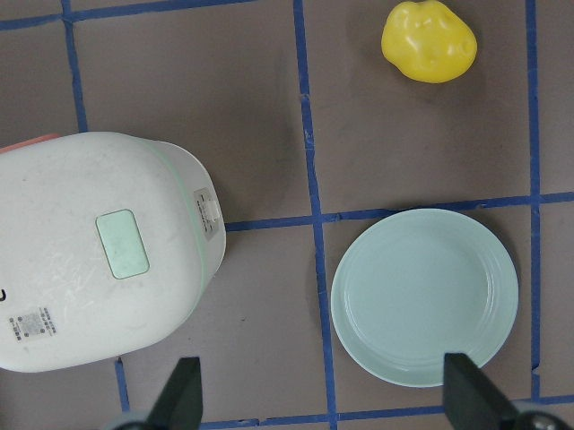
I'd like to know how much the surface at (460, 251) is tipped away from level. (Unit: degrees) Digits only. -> 13
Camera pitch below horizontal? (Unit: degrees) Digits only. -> 81
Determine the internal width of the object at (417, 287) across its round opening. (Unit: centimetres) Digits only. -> 19
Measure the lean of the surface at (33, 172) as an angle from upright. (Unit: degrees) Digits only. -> 79
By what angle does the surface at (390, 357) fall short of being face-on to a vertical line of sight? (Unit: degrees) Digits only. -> 16
